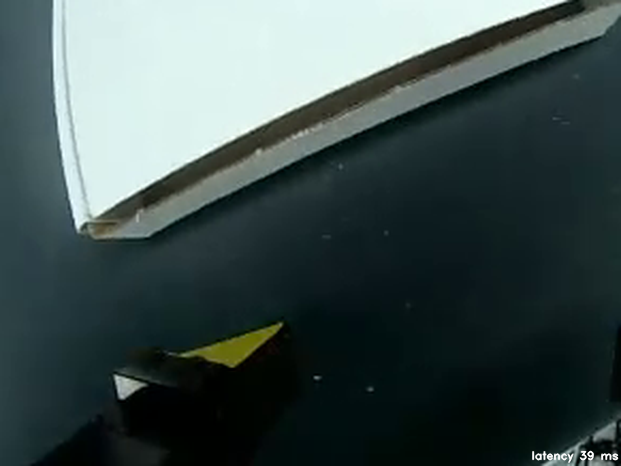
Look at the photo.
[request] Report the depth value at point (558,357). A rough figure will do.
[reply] 14 centimeters
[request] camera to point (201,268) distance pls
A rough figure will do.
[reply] 17 centimeters
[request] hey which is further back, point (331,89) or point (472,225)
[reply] point (472,225)
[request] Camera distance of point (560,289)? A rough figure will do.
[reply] 14 centimeters
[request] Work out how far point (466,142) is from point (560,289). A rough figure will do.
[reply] 6 centimeters
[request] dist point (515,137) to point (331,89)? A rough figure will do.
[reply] 7 centimeters
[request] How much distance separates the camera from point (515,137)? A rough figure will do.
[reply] 14 centimeters
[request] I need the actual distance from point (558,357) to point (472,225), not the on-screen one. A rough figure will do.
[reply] 6 centimeters
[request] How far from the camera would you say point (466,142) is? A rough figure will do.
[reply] 15 centimeters
